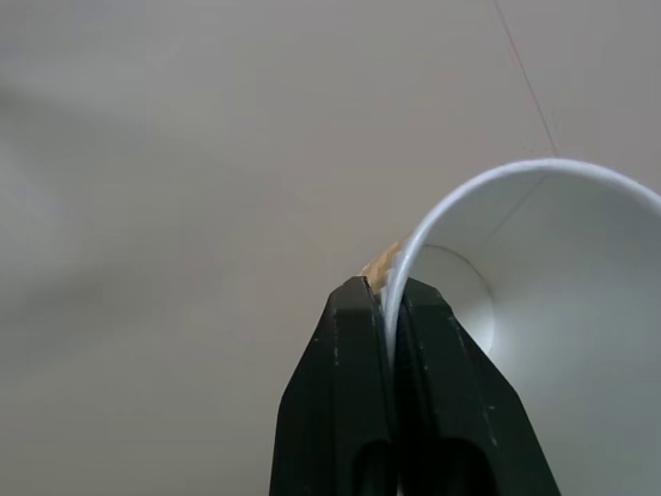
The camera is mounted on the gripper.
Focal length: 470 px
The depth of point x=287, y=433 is 6 centimetres.
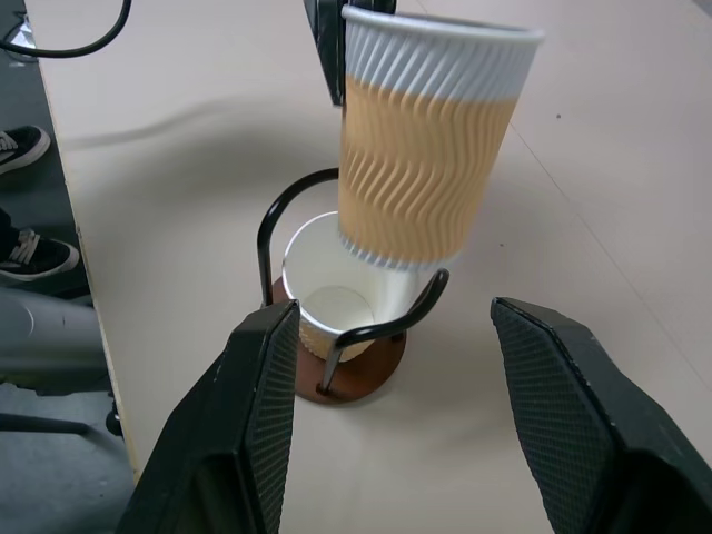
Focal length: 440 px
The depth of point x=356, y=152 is 15 centimetres.
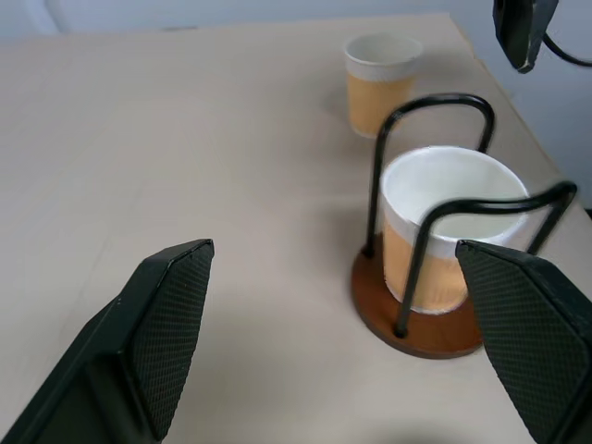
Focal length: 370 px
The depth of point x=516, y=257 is 8 centimetres.
